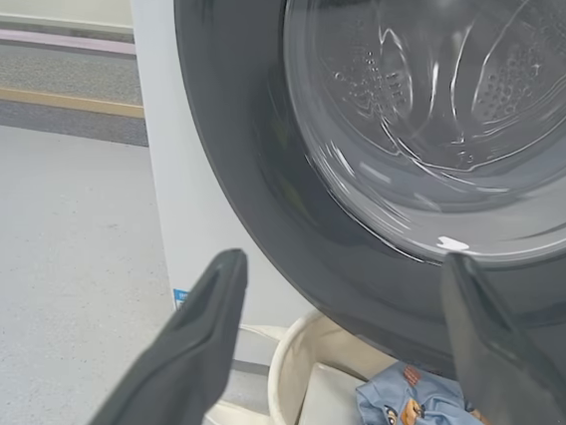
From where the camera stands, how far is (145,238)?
3.359 ft

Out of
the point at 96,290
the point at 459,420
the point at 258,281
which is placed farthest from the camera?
the point at 96,290

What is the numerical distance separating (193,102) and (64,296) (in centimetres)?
56.9

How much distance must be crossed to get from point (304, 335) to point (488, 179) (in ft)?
0.847

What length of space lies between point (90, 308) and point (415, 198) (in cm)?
59.9

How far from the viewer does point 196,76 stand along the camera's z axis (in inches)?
17.59

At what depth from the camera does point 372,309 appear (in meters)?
0.477

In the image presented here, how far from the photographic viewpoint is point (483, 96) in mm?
452

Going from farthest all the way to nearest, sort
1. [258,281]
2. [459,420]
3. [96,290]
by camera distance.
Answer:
[96,290] > [258,281] > [459,420]

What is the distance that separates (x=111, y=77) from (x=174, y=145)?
988mm

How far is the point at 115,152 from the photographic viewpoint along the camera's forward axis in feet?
4.351

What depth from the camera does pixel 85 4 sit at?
1.503 metres

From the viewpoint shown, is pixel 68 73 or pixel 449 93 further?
pixel 68 73

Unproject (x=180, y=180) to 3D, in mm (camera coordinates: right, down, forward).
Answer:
(-109, -35, 565)

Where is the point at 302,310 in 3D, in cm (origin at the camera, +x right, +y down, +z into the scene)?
(2.5, 12.2, 61.6)

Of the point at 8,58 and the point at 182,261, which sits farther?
the point at 8,58

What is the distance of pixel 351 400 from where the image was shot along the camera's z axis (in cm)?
55.1

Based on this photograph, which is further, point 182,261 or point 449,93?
point 182,261

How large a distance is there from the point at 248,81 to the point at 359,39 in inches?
4.30

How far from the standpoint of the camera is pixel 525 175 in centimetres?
46.9

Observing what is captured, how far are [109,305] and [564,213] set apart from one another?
2.352 feet

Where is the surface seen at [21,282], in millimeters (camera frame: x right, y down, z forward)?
(-449, 123, 931)

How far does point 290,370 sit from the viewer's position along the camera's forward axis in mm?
515
